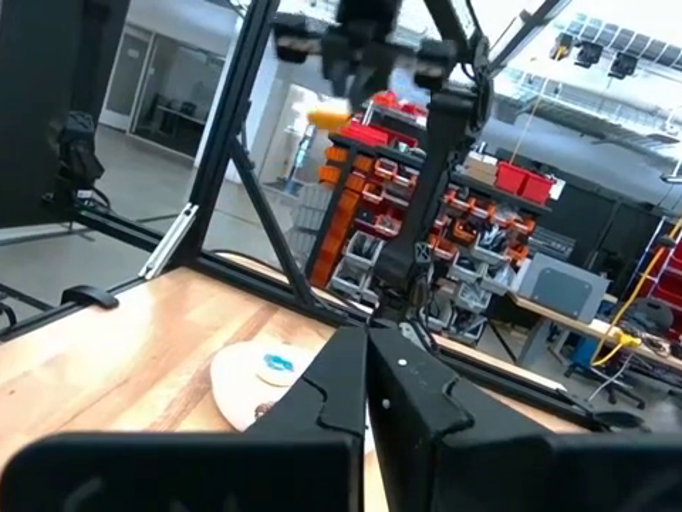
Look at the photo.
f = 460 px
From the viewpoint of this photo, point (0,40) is 2.06m away.
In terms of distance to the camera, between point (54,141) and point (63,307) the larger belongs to point (54,141).
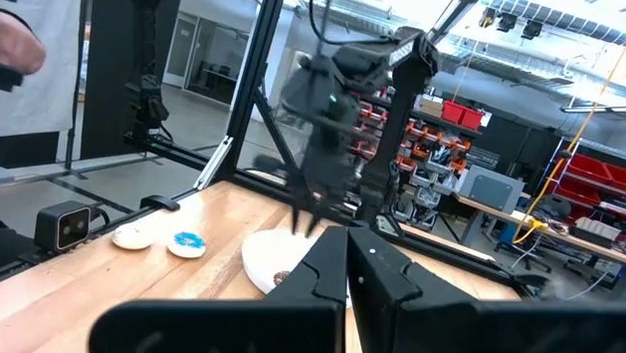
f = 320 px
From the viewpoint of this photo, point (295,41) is 4.46m away.
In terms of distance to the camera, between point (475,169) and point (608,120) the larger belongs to point (608,120).
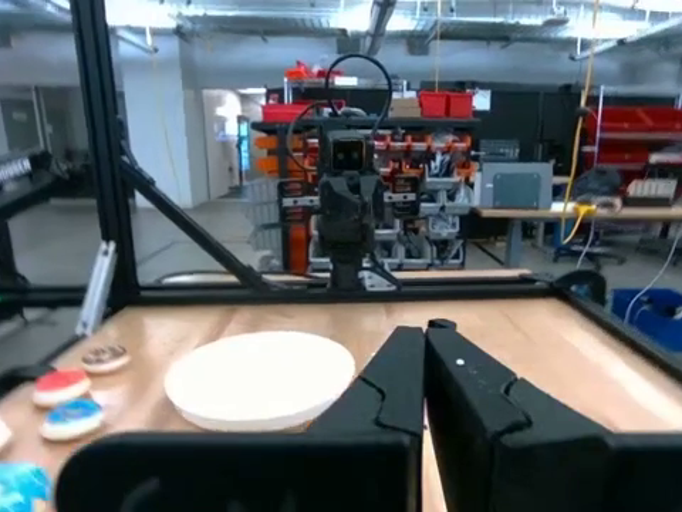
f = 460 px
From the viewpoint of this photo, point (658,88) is 4.37m away.
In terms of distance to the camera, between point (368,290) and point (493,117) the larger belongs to point (493,117).
